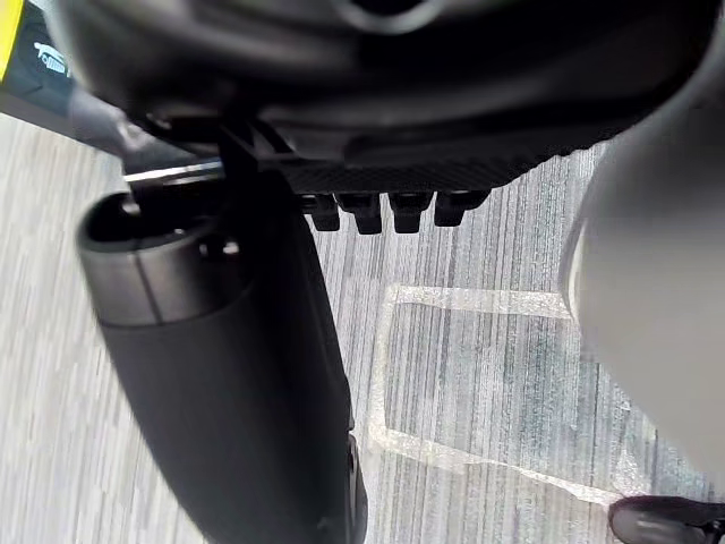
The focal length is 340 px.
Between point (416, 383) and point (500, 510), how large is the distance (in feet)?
0.745

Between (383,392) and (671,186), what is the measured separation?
574 mm

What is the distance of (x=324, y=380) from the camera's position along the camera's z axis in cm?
6.5

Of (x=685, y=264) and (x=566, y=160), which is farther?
(x=566, y=160)

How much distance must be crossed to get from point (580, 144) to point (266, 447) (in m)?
0.075

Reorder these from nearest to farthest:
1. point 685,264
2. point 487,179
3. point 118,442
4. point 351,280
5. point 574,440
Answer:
point 487,179 → point 685,264 → point 574,440 → point 351,280 → point 118,442

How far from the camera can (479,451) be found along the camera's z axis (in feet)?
1.841

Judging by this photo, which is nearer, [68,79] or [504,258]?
[504,258]

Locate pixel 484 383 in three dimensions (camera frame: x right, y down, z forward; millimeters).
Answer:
(192, 179, 572)

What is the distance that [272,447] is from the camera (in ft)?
0.183

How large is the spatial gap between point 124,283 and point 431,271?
62.0cm

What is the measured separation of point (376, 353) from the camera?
675 mm

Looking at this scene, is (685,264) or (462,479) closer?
(685,264)

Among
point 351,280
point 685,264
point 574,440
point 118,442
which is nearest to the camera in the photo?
point 685,264

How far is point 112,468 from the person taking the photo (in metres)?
1.013

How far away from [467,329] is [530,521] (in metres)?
0.299

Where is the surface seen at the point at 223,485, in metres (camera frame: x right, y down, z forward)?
(-0.024, 0.034, 0.056)

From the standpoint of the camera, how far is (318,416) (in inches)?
2.49

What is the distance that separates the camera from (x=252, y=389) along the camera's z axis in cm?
5.1

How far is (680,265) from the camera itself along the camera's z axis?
0.159 m

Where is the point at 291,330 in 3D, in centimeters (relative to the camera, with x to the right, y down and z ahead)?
(-1.3, 0.9, 5.7)

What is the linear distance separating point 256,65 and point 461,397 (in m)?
0.617

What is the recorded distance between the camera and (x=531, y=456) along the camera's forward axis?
1.726 ft
